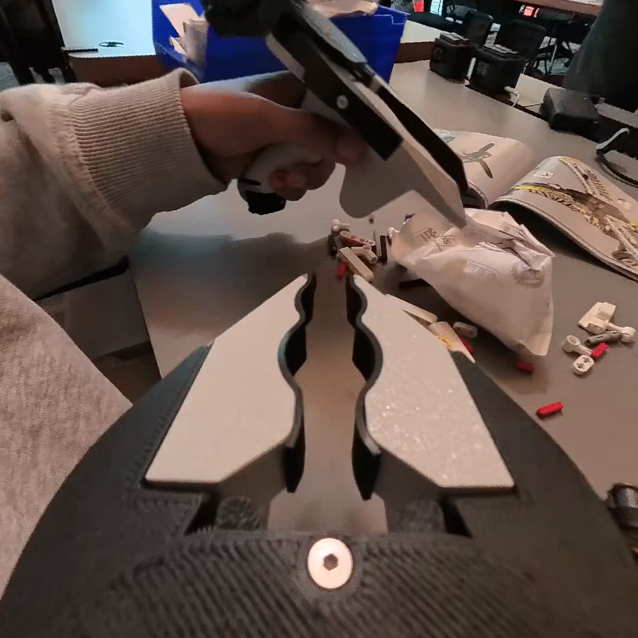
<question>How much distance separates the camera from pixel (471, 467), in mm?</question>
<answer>66mm.</answer>
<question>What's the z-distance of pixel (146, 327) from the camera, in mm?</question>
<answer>233mm.</answer>
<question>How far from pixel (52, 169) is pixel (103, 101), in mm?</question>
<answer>50mm.</answer>
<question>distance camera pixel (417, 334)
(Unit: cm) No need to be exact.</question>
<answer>10cm.</answer>
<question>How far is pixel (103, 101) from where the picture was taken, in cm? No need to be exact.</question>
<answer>22cm.</answer>
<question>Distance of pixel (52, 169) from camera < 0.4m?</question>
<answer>Yep.</answer>
